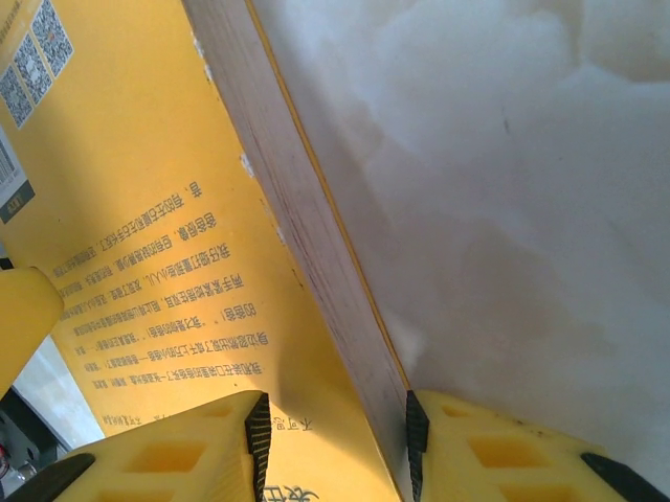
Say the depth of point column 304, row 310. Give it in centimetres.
8.8 cm

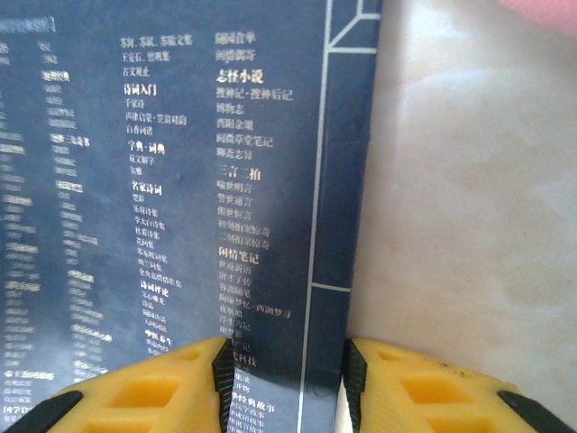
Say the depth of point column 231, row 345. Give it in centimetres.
9.5 cm

